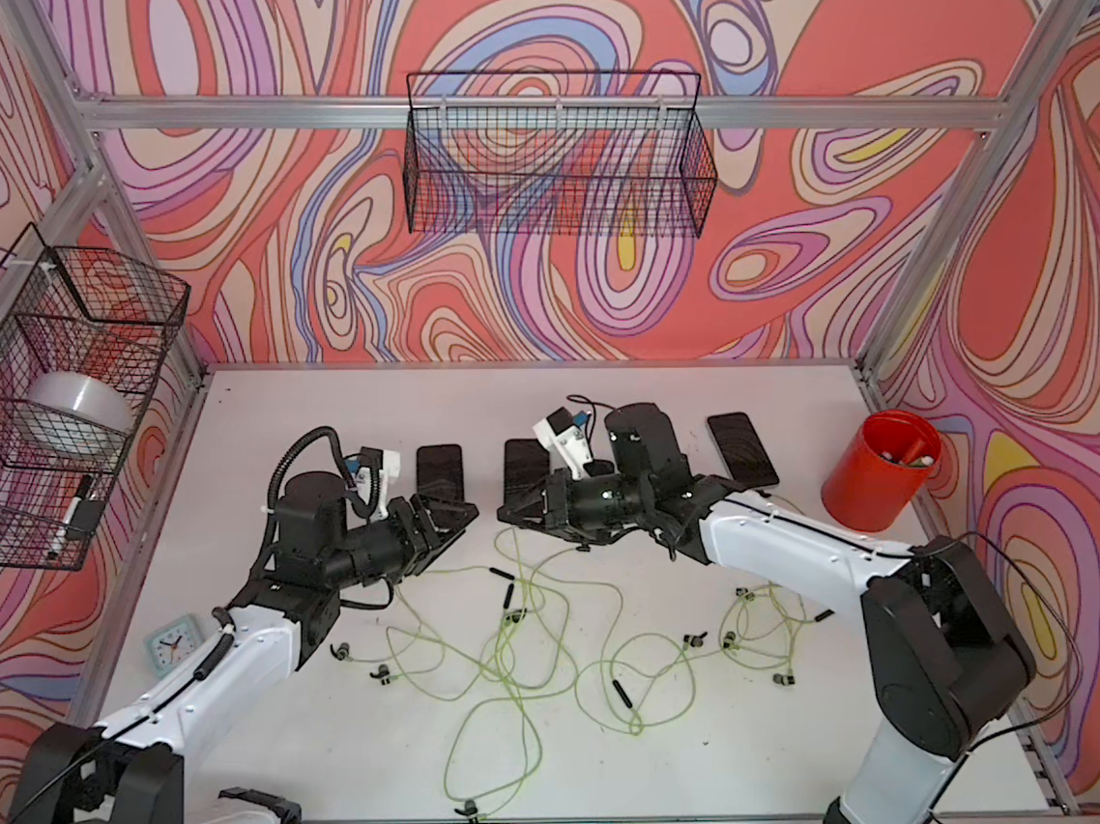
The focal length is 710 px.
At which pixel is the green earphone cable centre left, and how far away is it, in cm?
(485, 810), 79.6 cm
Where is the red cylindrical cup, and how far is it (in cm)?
(891, 455), 101.3 cm
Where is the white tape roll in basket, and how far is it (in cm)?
(87, 396), 75.3 cm
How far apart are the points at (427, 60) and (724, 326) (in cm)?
64.2
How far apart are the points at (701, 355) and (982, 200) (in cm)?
45.5
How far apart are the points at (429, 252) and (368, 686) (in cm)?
63.7
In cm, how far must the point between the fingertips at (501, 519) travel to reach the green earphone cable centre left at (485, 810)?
32.6
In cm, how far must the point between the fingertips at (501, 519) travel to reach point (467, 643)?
18.8
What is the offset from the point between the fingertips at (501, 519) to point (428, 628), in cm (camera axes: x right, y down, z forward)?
-9.4, 15.2, 8.5
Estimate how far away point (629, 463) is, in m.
0.727
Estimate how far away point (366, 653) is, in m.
0.907
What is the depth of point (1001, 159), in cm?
94.5
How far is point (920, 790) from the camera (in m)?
0.561
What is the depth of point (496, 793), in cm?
80.9
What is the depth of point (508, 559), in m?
0.976
